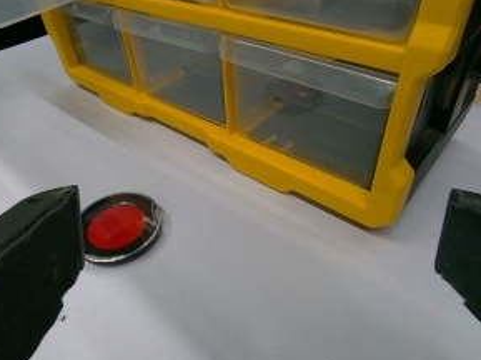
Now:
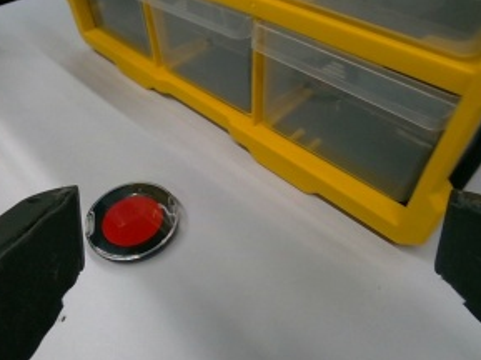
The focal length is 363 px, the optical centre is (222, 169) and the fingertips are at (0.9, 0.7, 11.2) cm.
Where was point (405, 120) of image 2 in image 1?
[356, 103]
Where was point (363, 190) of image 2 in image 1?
[333, 182]
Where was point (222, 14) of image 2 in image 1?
[193, 32]
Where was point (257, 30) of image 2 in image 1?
[224, 43]
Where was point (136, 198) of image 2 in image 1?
[121, 207]
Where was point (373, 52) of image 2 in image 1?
[323, 47]
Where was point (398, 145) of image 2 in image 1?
[358, 136]
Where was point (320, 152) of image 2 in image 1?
[292, 153]
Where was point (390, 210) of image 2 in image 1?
[359, 197]
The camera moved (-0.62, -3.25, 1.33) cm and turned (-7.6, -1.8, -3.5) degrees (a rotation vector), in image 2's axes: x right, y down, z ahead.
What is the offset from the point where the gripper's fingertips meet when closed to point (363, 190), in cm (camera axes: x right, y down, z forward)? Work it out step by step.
Match in image 1: (333, 182)
Lens distortion: small
Without the rotation = (333, 182) rotated by (7.6, 1.8, 3.5) degrees = (346, 141)
Disparity in y = 141 - 190 = -49 px
Pixels from centre = 141 - 169 = -28 px
Depth = (focal length · move down - pixels from centre · move ahead) / disparity = (363 · (-3.25) - (-28) · 1.33) / (-49) = (-1179.75 - (-37.24)) / (-49) = -1142.51 / (-49) = 23.3 cm
Right of the camera = (x - centre x) · depth / focal length = (363 - 222) · 23.3 / 363 = 9.1 cm
Down from the camera = (y - centre y) · depth / focal length = (190 - 169) · 23.3 / 363 = 1.3 cm
From the fingertips = (right, down, depth) - fingertips = (9.1, 1.3, 23.3) - (0.9, 0.7, 11.2) = (8.2, 0.6, 12.1) cm
Would the fingertips close on that exact spot? no
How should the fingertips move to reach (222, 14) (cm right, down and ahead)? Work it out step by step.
Match in image 1: (193, 32)
Lens distortion: small
Without the rotation = (193, 32) rotated by (7.6, 1.8, 3.5) degrees = (213, -27)
Disparity in y = -27 - 14 = -41 px
Pixels from centre = -27 - 169 = -196 px
Depth = (focal length · move down - pixels from centre · move ahead) / disparity = (363 · (-3.25) - (-196) · 1.33) / (-41) = (-1179.75 - (-260.68)) / (-41) = -919.07 / (-41) = 22.4 cm
Right of the camera = (x - centre x) · depth / focal length = (222 - 222) · 22.4 / 363 = 0.0 cm
Down from the camera = (y - centre y) · depth / focal length = (14 - 169) · 22.4 / 363 = -9.6 cm
From the fingertips = (right, down, depth) - fingertips = (0.0, -9.6, 22.4) - (0.9, 0.7, 11.2) = (-0.9, -10.3, 11.2) cm
Would the fingertips close on that exact spot? no
